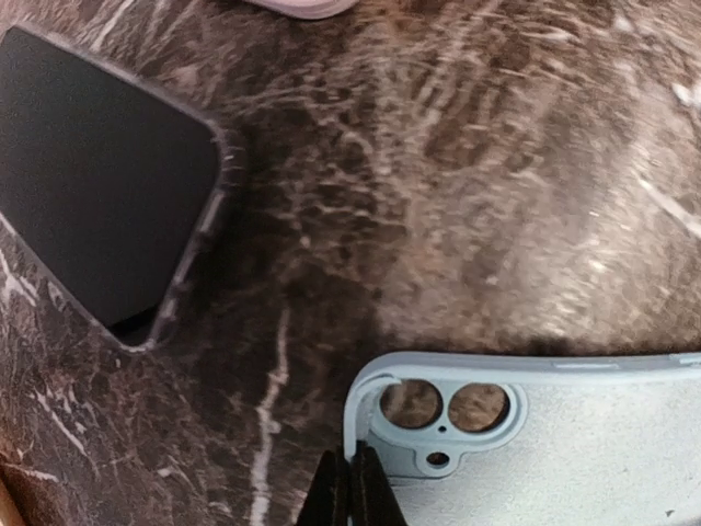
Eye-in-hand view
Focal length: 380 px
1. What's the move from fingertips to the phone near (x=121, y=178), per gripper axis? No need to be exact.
It's 64 mm left, 72 mm up and 30 mm forward.
